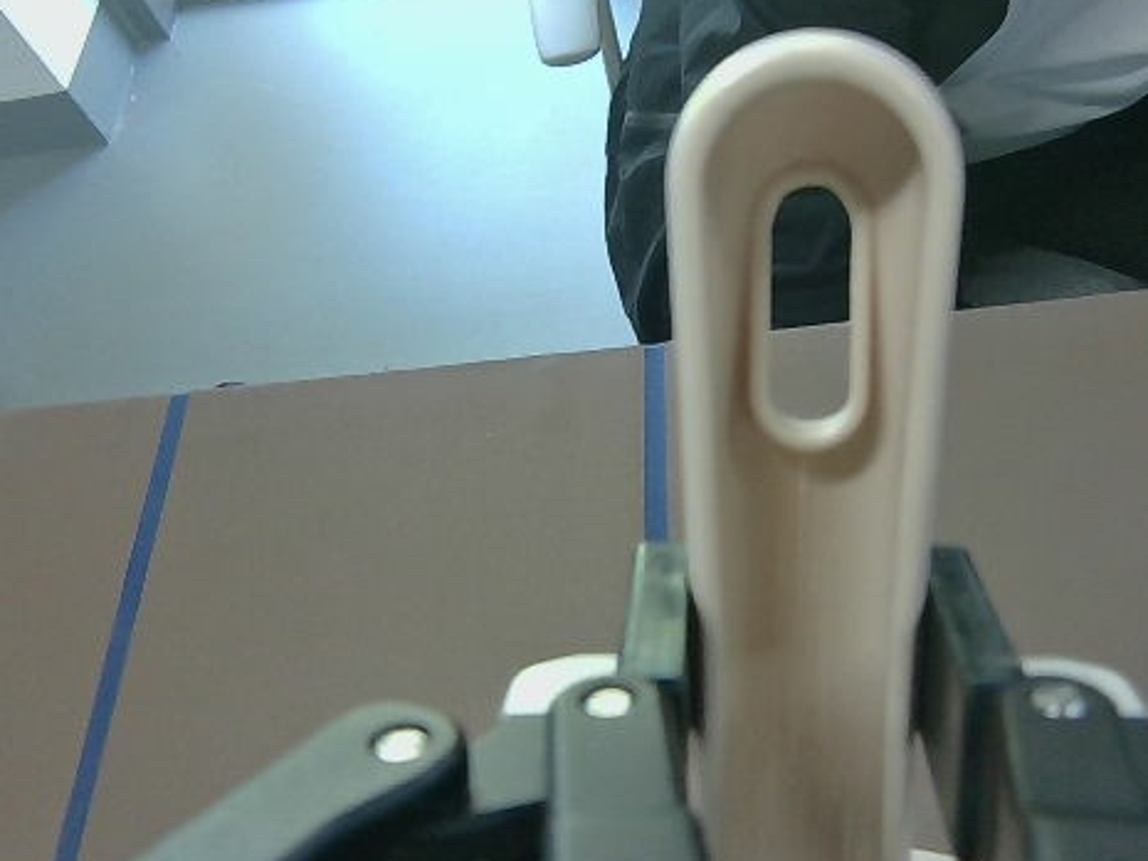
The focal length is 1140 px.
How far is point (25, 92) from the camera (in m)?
1.727
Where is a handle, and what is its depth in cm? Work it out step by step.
Position in the image: (806, 509)
Edges: (682, 490), (931, 490)
Apparent size = 931 - 682 = 249 px
True size: about 3.0 cm
Depth = focal length * true size / apparent size = 1140 * 3.0 / 249 = 13.7 cm
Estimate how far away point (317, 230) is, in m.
1.619
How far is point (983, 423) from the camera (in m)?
0.486
